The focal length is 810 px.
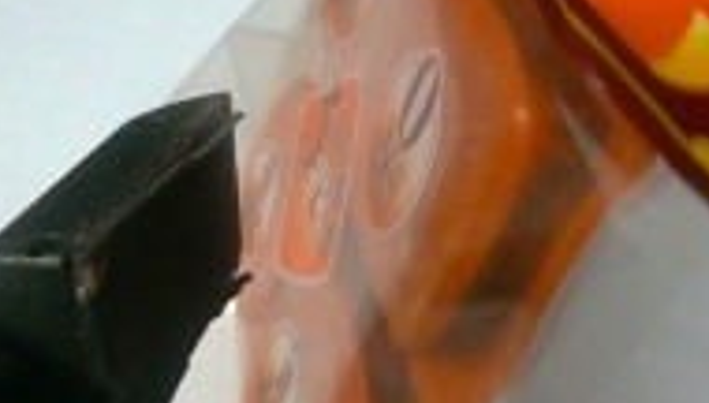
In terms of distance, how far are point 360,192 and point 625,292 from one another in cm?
13.7

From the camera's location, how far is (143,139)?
76 mm

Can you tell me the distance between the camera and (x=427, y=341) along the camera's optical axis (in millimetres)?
145

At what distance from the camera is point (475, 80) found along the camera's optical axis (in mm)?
132

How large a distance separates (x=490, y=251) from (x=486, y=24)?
38 millimetres

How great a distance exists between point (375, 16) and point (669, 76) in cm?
9.3

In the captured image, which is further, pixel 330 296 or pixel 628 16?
pixel 330 296

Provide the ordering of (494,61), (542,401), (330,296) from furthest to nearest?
(542,401)
(330,296)
(494,61)

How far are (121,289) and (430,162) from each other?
0.083 meters

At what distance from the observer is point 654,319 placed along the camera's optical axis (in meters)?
0.263

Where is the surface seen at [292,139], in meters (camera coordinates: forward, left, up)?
(0.228, 0.016, 0.017)

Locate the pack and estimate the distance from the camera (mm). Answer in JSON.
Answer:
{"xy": [457, 166], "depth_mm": 133}

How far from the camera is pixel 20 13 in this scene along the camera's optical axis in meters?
0.414

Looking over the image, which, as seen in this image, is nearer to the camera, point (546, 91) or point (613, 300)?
point (546, 91)

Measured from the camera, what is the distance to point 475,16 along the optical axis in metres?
0.137

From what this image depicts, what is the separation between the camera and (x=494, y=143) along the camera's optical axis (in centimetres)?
12.5

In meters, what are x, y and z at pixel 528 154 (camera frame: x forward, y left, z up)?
(0.121, -0.026, 0.007)

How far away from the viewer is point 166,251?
0.073 meters
